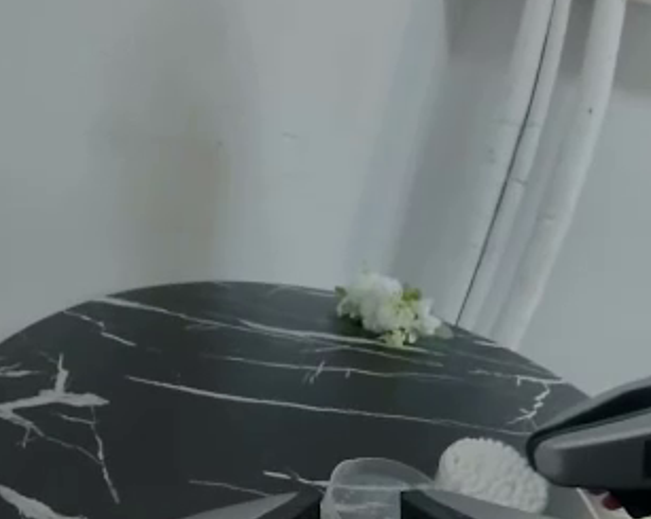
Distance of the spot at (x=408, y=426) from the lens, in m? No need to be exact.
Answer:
Approx. 0.25 m.
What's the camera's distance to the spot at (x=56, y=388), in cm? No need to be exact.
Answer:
Approx. 20 cm.
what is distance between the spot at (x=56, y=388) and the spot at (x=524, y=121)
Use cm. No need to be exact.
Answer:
Approx. 101 cm.
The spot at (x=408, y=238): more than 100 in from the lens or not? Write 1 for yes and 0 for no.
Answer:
0
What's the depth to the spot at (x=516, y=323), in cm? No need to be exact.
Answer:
Approx. 74 cm.
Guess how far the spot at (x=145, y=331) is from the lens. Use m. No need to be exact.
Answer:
Approx. 0.32 m.
